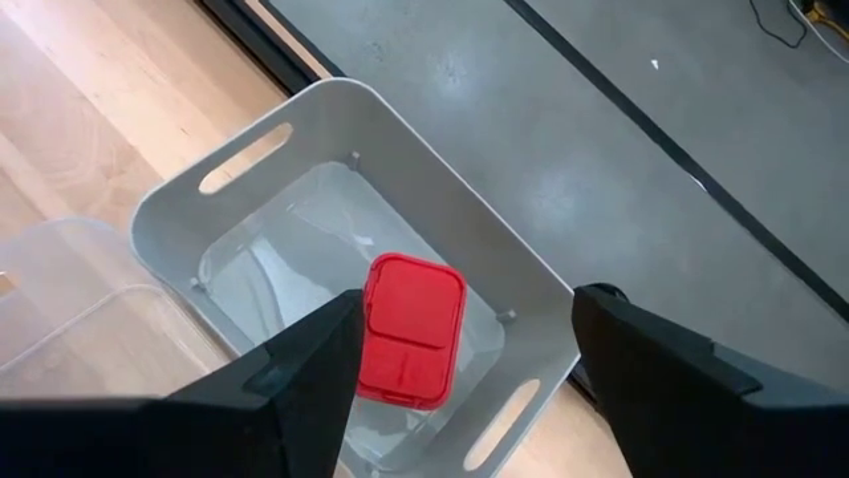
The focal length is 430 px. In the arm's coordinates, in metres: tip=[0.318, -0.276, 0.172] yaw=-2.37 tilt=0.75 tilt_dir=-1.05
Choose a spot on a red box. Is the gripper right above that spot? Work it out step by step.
Red box: at (414, 287)
Where the gripper would land: (400, 352)
Gap right in the picture ≈ 0.006 m
Gap up in the picture ≈ 0.029 m
Picture right, in the arm's axes = (cos(yaw), sin(yaw)) = (cos(-2.37), sin(-2.37)) = (-0.717, -0.697)
Picture up, in the arm's axes = (-sin(yaw), cos(yaw)) = (0.697, -0.717)
Move = gap right × picture right + gap up × picture up = 0.006 × (-0.717, -0.697) + 0.029 × (0.697, -0.717) = (0.016, -0.025) m
Target = tip + move = (0.318, -0.276) + (0.016, -0.025) = (0.334, -0.301) m
Distance to move = √(0.016² + (-0.025)²) = 0.030 m
Lined up (within 0.02 m)? 0.030 ≥ 0.02, so no
